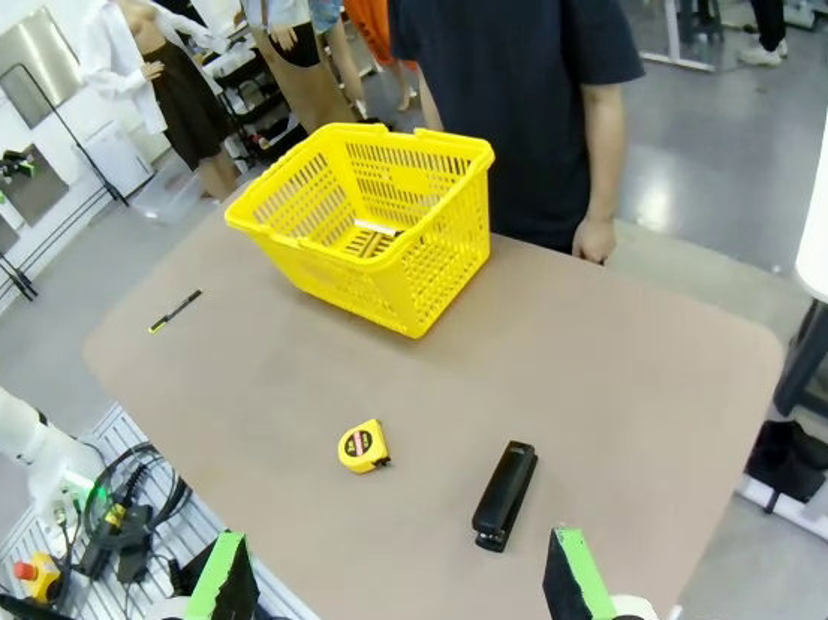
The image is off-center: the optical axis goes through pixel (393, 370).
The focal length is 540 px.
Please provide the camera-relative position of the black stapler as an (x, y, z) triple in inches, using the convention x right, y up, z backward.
(4.0, -5.9, -21.1)
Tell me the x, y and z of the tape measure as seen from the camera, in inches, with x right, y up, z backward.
(-1.4, -3.8, -25.9)
